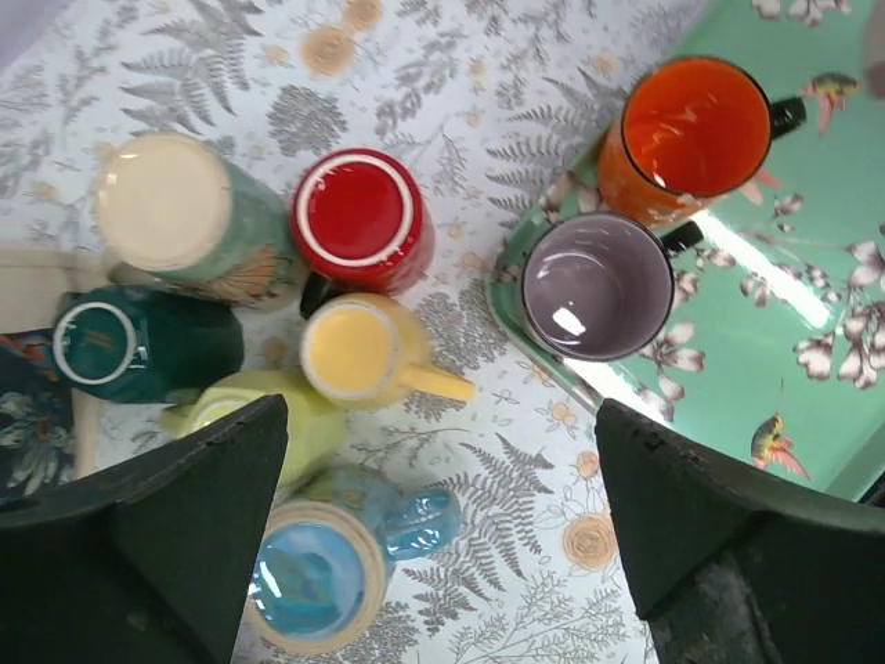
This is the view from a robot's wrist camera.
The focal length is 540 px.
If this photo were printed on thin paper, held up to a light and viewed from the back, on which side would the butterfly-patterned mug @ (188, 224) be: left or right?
right
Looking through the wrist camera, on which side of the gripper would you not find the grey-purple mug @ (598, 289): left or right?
left
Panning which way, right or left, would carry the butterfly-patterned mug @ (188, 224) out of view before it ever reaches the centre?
right
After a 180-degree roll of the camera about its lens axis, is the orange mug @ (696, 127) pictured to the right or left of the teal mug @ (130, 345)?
left
